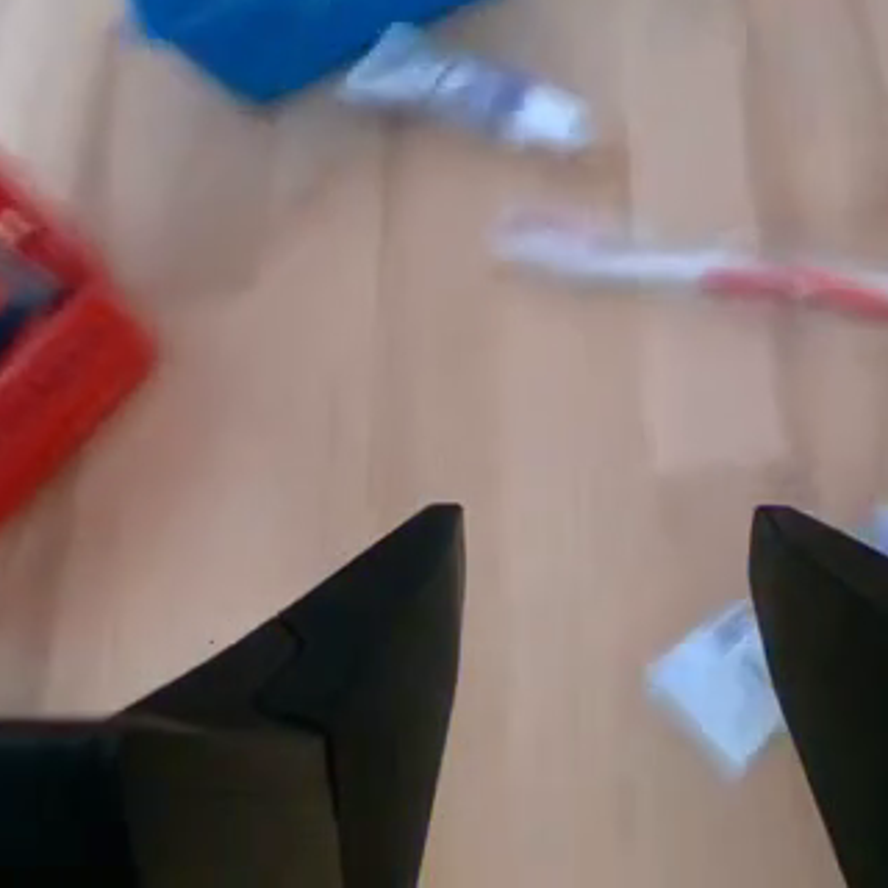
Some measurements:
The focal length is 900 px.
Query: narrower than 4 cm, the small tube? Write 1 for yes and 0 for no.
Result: 1
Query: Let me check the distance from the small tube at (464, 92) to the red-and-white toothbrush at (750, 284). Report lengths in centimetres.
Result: 12.3 cm
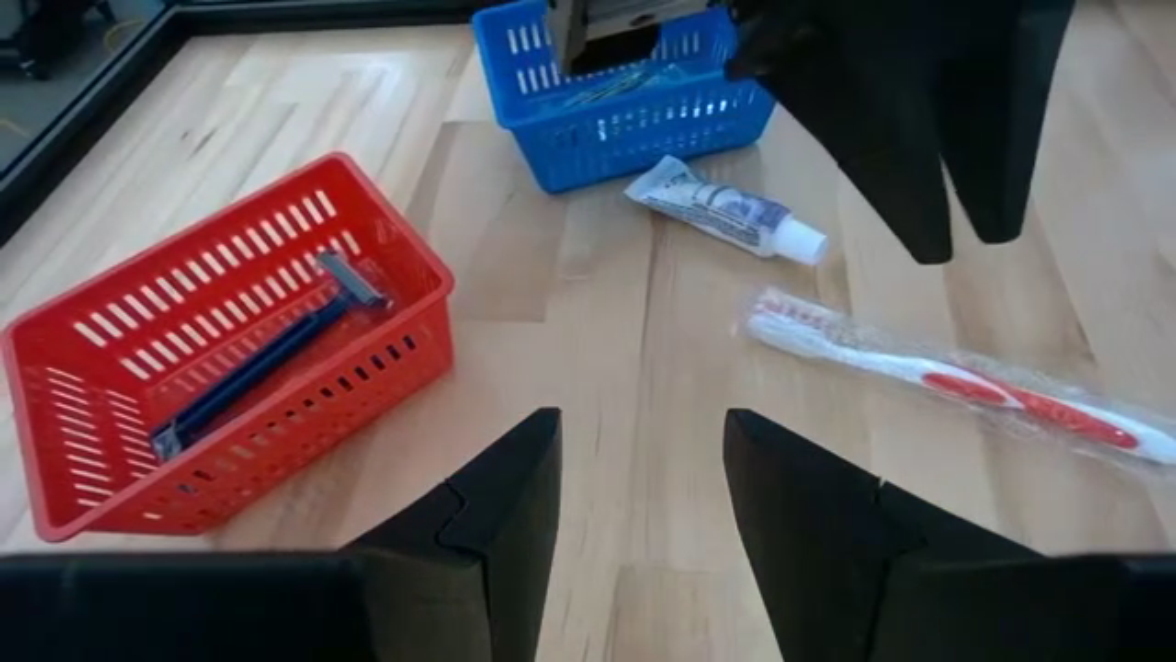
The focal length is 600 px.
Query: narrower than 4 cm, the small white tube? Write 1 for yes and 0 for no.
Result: 1
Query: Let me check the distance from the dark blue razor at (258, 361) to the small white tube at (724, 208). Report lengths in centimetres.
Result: 22.6 cm
